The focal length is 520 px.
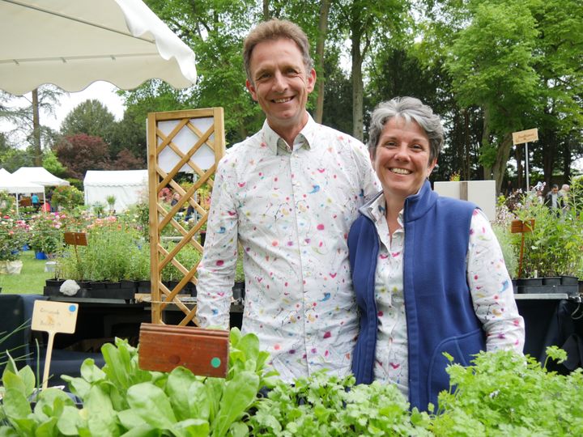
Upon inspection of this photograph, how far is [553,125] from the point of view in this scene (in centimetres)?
1575

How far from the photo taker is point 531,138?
4.29 m

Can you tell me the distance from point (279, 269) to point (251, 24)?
12.9m

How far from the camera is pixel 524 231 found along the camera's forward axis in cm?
305

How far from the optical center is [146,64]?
9.68 ft

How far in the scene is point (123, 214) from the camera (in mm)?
7609

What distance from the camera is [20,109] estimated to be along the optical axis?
17516 millimetres

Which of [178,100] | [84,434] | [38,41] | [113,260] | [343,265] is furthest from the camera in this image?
[178,100]

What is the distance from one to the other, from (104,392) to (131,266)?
2.94 metres

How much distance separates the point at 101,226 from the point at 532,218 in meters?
3.28

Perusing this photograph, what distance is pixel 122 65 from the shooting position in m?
3.00

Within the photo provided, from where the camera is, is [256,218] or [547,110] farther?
[547,110]

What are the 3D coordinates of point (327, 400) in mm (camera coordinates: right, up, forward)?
(58, -290, 835)

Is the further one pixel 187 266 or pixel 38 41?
pixel 187 266

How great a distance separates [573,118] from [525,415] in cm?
1655

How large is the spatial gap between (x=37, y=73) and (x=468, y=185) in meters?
2.79

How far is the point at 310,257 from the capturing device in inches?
54.2

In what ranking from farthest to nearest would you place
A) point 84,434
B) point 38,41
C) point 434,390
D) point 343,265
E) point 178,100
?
point 178,100, point 38,41, point 343,265, point 434,390, point 84,434

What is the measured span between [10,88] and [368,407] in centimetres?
310

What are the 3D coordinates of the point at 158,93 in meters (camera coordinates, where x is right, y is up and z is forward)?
(-3.57, 3.35, 14.01)

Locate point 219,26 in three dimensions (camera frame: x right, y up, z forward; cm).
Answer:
(-176, 474, 1288)

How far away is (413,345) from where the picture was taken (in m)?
1.20

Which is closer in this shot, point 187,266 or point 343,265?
point 343,265
